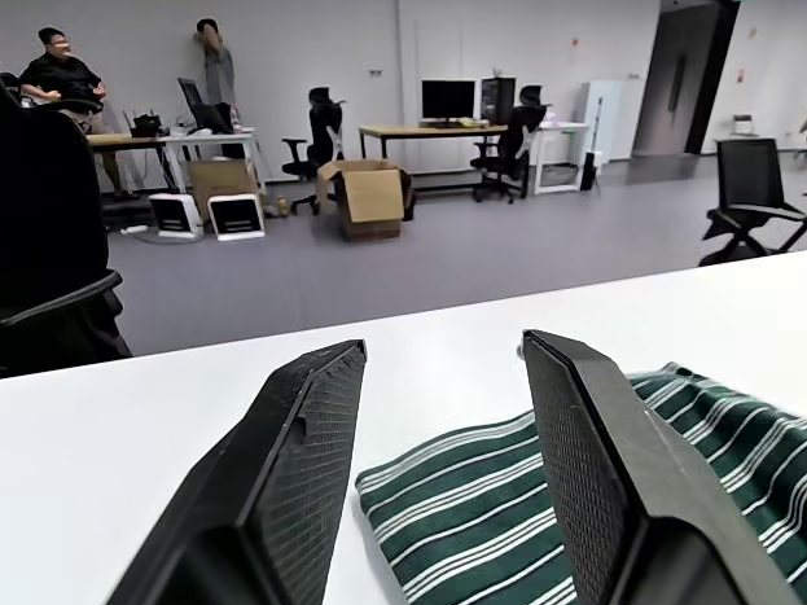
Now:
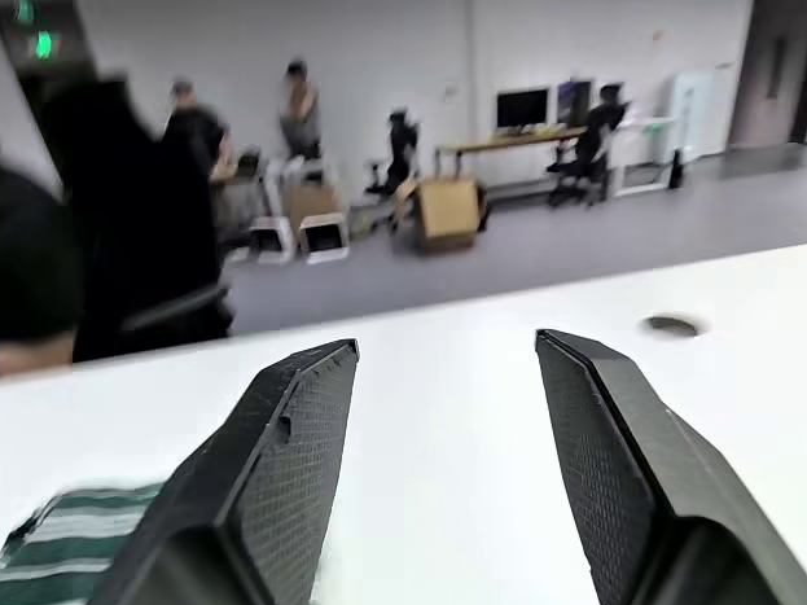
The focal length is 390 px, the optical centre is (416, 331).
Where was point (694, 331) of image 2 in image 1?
hidden
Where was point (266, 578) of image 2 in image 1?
on the gripper
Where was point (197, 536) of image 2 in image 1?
on the gripper
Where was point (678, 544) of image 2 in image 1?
on the gripper
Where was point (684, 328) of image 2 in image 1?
hidden
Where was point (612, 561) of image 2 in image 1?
on the gripper
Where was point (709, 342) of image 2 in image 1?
hidden
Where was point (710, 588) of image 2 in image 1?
on the gripper
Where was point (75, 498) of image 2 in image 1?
out of view
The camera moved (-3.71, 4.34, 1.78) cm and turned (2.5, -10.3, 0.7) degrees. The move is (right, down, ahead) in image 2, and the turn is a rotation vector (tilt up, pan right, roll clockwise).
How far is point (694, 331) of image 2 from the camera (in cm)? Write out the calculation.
Match in image 1: hidden, so can't triangulate
Depth by eye ≈ 40.9 cm
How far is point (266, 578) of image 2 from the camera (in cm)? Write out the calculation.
Match in image 1: it moves with the camera, so can't triangulate
Depth by eye ≈ 5.6 cm
